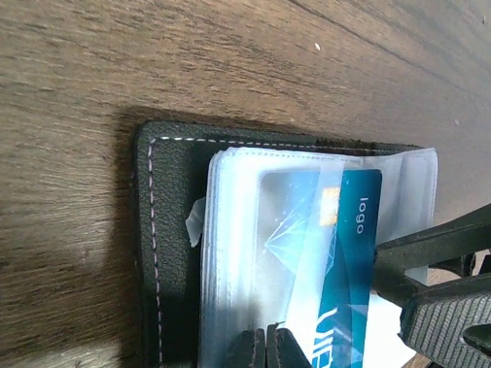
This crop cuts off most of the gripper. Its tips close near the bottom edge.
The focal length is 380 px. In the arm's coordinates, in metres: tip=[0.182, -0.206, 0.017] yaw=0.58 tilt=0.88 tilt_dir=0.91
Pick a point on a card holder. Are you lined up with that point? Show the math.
Card holder: at (174, 151)
Spot straight below the gripper: (233, 336)
Gap right in the image ≈ -0.019 m
Gap up in the image ≈ 0.051 m
Image right, in the arm's axes = (cos(yaw), sin(yaw)) = (cos(0.58), sin(0.58)) = (0.836, 0.548)
Image up, in the arm's axes = (-sin(yaw), cos(yaw)) = (-0.548, 0.836)
Move = gap right × image right + gap up × image up = -0.019 × (0.836, 0.548) + 0.051 × (-0.548, 0.836) = (-0.044, 0.032) m
Target = tip + move = (0.182, -0.206) + (-0.044, 0.032) = (0.138, -0.174) m
Distance to move = √((-0.044)² + 0.032²) = 0.054 m
Lined up (within 0.02 m)? 0.054 ≥ 0.02, so no
